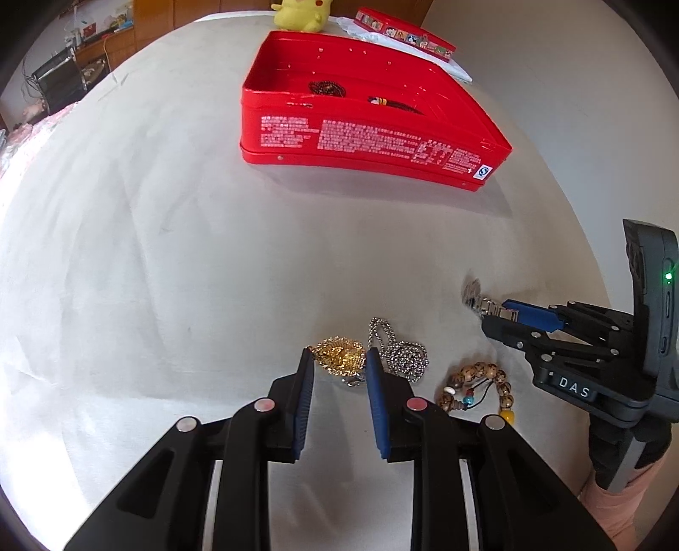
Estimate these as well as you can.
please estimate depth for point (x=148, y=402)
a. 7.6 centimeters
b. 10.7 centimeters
b. 10.7 centimeters
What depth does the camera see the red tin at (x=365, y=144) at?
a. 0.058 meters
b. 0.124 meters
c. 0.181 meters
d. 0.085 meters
c. 0.181 meters
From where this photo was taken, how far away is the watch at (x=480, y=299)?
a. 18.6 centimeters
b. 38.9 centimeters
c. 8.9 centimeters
a. 18.6 centimeters
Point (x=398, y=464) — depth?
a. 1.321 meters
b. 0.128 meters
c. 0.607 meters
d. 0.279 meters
b. 0.128 meters
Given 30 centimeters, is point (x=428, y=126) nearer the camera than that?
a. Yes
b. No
a. Yes
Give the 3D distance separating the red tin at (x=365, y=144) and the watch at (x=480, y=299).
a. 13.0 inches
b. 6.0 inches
b. 6.0 inches
